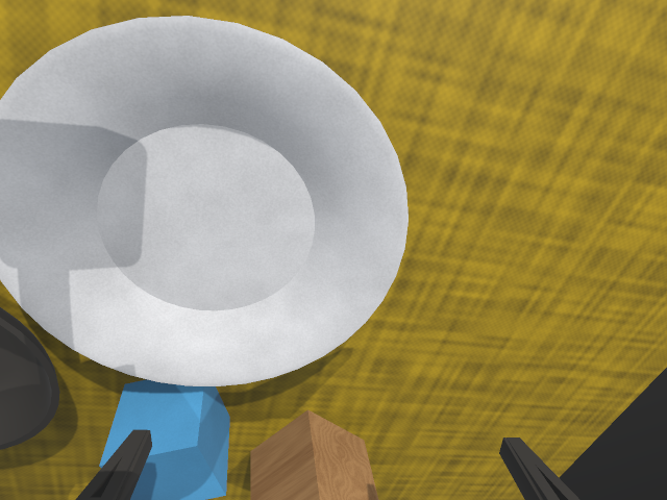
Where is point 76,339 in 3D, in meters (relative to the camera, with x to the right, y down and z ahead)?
(-0.099, 0.034, 0.152)

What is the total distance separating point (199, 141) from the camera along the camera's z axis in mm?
133

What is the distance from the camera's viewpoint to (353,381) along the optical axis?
0.217 meters

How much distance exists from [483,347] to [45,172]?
0.667 ft

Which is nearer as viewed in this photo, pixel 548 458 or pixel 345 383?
pixel 345 383

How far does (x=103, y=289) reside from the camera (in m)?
0.152

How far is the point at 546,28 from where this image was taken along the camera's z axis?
138 mm

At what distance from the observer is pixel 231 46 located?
109 millimetres

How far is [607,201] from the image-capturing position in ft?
0.589

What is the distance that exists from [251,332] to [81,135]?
0.097m

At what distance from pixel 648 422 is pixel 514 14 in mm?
2497

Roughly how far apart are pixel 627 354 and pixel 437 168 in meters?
0.169

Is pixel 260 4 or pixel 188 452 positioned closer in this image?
pixel 260 4

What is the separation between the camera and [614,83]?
152 millimetres

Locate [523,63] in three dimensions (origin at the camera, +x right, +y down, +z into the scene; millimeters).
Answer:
(61, -61, 142)

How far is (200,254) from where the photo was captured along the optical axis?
0.512ft
